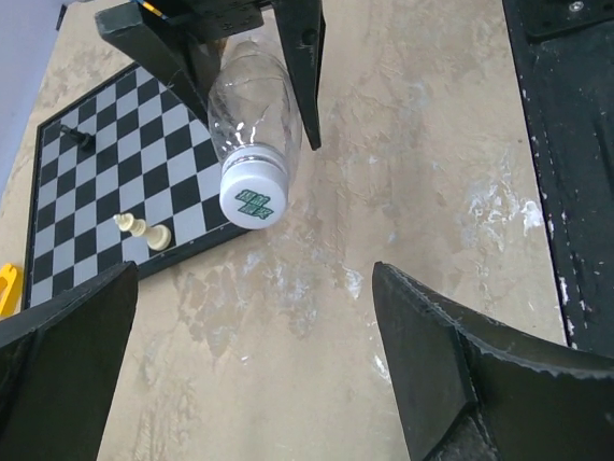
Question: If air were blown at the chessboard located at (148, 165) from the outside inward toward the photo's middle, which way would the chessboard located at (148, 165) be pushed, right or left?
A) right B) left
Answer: A

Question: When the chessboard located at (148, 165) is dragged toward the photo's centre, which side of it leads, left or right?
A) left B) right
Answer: B

